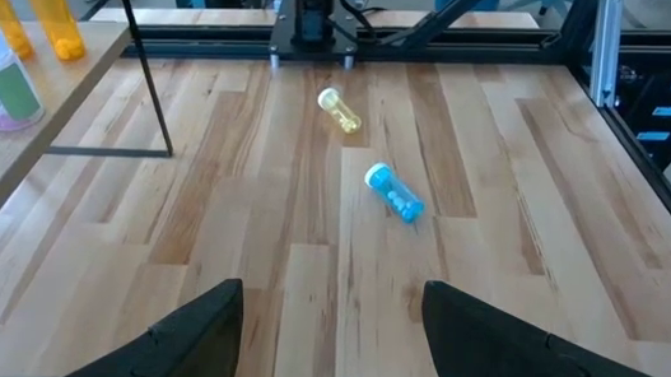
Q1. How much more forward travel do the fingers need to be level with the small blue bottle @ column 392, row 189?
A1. Around 29.7 centimeters.

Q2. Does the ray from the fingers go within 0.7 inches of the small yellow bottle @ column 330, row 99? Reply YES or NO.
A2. NO.

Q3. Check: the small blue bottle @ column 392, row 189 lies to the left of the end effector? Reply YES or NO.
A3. NO.

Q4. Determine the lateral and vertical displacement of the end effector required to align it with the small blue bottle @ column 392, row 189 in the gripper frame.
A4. 7.7 centimeters right, 4.6 centimeters down.

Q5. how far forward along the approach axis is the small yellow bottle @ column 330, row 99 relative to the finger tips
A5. Around 43.1 centimeters.

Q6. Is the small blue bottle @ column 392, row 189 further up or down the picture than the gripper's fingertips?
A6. Up.

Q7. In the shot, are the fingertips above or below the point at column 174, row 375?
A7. Above.

